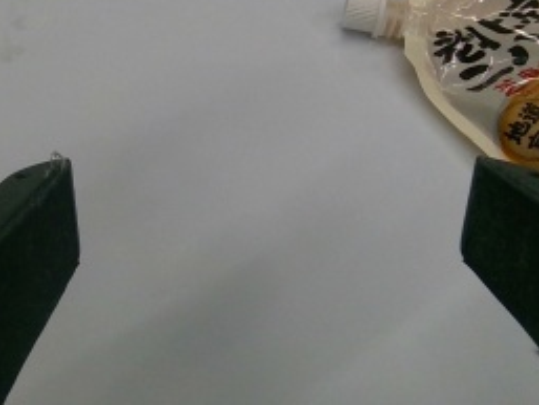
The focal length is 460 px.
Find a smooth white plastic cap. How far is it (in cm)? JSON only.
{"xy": [365, 3], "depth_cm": 20.2}
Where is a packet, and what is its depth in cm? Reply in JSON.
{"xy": [533, 53], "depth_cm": 18.1}
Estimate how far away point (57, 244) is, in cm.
8.5
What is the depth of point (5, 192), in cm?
8.0
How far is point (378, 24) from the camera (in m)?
0.203
